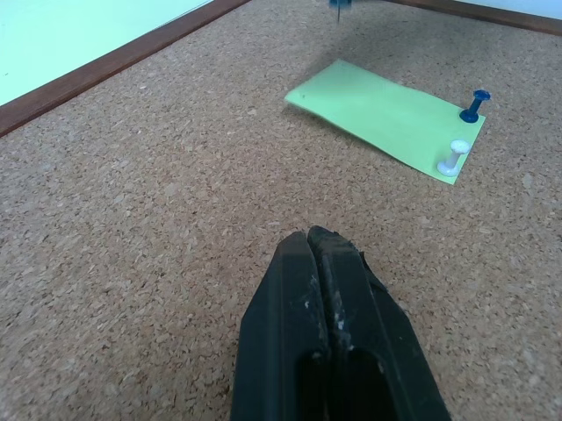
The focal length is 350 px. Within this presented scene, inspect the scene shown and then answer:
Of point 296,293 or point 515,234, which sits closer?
point 296,293

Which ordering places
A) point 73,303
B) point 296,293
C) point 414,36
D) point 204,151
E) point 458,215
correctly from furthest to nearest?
1. point 414,36
2. point 204,151
3. point 458,215
4. point 73,303
5. point 296,293

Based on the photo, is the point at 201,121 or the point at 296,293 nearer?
the point at 296,293

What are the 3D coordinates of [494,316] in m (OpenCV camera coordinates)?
(0.058, 0.028, 0.093)

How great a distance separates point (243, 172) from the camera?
0.421 ft

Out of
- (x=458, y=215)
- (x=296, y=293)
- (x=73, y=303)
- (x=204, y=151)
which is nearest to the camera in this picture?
(x=296, y=293)

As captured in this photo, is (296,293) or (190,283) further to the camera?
(190,283)

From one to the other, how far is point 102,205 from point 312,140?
82 millimetres

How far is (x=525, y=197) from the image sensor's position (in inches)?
4.76

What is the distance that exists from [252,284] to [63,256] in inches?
2.33

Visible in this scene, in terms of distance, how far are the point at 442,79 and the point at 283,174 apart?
4.16 inches

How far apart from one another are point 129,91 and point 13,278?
0.328 ft

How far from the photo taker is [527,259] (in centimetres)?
10.5

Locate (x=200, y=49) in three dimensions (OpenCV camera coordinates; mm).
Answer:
(-45, -92, 190)

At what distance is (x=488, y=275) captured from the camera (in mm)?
101

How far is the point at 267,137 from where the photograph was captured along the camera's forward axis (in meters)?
0.14

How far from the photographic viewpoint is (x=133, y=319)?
92mm

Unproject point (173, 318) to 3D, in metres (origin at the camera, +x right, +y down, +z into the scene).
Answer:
(-0.029, 0.028, 0.093)

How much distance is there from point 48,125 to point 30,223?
5.5 cm

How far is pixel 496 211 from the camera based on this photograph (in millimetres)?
117

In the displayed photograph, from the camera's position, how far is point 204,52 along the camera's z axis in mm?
188

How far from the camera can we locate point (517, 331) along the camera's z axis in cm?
9.1

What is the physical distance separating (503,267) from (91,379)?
0.384ft
